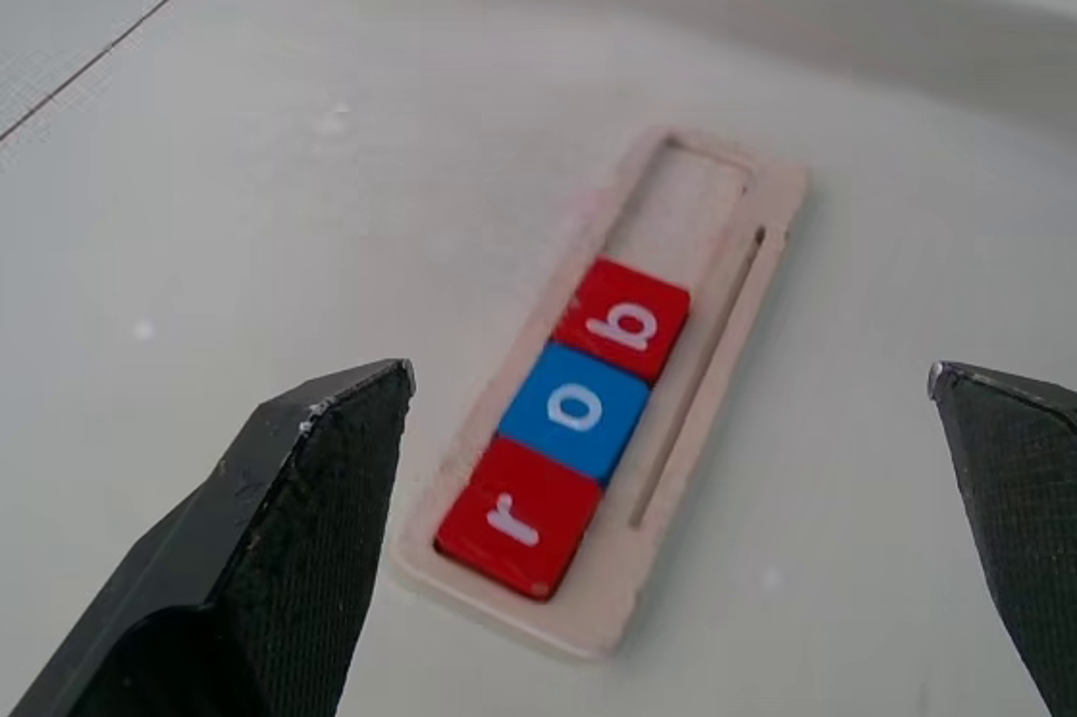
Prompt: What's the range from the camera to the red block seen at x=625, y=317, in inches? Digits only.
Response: 8.7

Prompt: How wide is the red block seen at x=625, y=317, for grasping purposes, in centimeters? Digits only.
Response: 3.2

